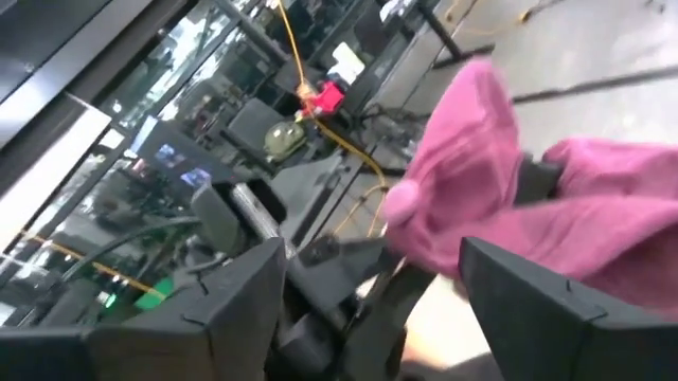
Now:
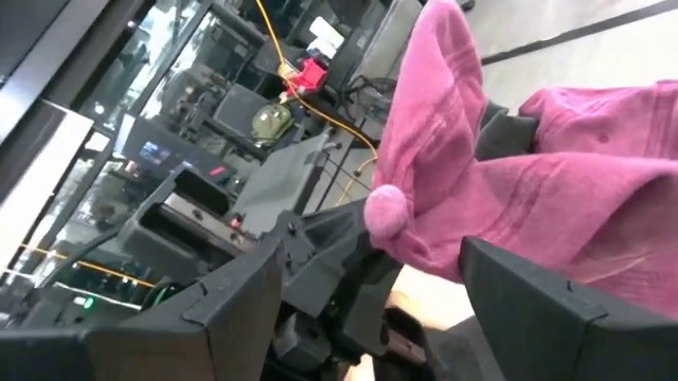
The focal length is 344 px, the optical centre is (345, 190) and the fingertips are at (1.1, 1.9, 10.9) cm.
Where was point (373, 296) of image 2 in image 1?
[387, 320]
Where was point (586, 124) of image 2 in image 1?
[611, 178]
